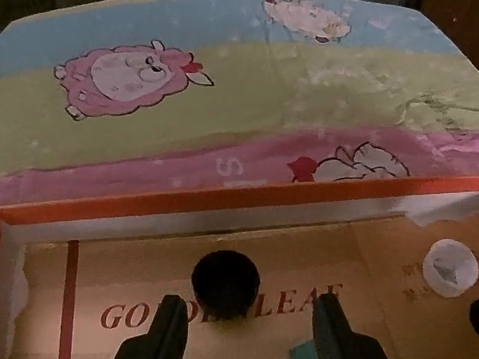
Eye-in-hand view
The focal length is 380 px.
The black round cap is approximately 30 mm in width.
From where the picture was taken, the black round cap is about 167 mm away.
